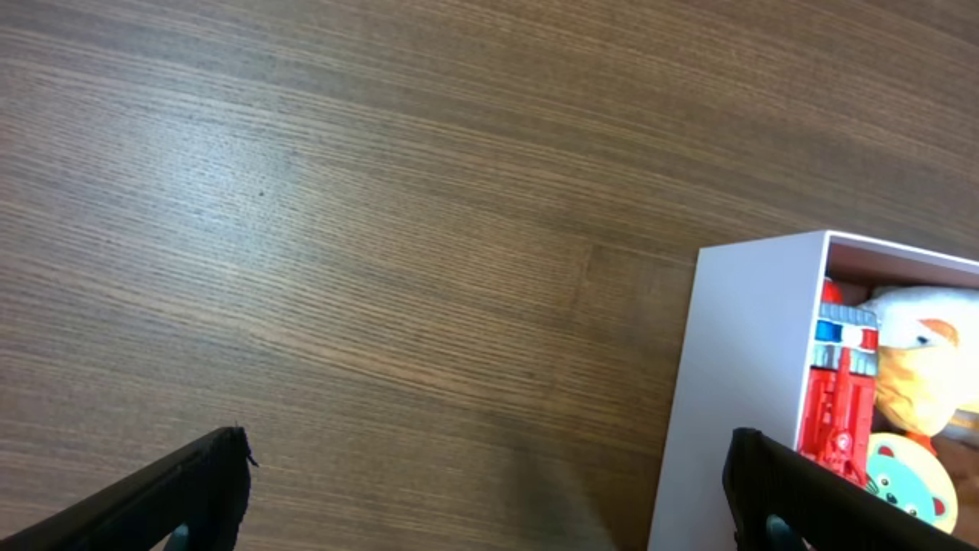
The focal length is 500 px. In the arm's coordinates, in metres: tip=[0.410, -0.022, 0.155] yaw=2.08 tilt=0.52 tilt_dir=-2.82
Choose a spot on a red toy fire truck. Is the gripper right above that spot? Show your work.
Red toy fire truck: at (837, 415)
Going straight down, the gripper lands at: (453, 357)
Error right in the image ≈ 0.160 m
Error up in the image ≈ -0.017 m
Image right, in the arm's axes = (cos(yaw), sin(yaw)) = (cos(2.08), sin(2.08)) = (-0.487, 0.873)
Image up, in the arm's axes = (-sin(yaw), cos(yaw)) = (-0.873, -0.487)
Move = error right × image right + error up × image up = 0.160 × (-0.487, 0.873) + (-0.017) × (-0.873, -0.487) = (-0.063, 0.148) m
Goal = tip + move = (0.410, -0.022) + (-0.063, 0.148) = (0.347, 0.126) m
Length of the move = √((-0.063)² + 0.148²) = 0.161 m
Lined up (within 0.02 m)? 0.161 ≥ 0.02, so no
